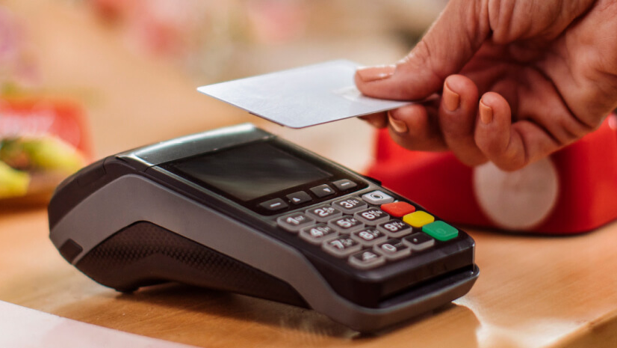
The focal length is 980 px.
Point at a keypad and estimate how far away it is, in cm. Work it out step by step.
Location: (367, 227)
Edge pixels: (276, 220), (458, 234)
Apparent size = sqrt((458 - 276)**2 + (234 - 220)**2) = 183 px
Actual size ~ 6.0 cm
Distance = focal length * actual size / apparent size = 980 * 6.0 / 183 = 32.1 cm
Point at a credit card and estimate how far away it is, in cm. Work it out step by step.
Location: (302, 96)
Edge pixels: (197, 89), (410, 103)
Apparent size = sqrt((410 - 197)**2 + (103 - 89)**2) = 213 px
Actual size ~ 8.2 cm
Distance = focal length * actual size / apparent size = 980 * 8.2 / 213 = 37.7 cm
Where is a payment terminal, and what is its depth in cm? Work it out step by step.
Location: (261, 229)
Edge pixels: (56, 193), (476, 268)
Apparent size = sqrt((476 - 56)**2 + (268 - 193)**2) = 427 px
Actual size ~ 14.5 cm
Distance = focal length * actual size / apparent size = 980 * 14.5 / 427 = 33.3 cm
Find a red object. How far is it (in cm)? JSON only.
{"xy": [521, 191], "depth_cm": 45.0}
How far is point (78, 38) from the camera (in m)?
0.653
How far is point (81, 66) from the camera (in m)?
0.656
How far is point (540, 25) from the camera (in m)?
0.445
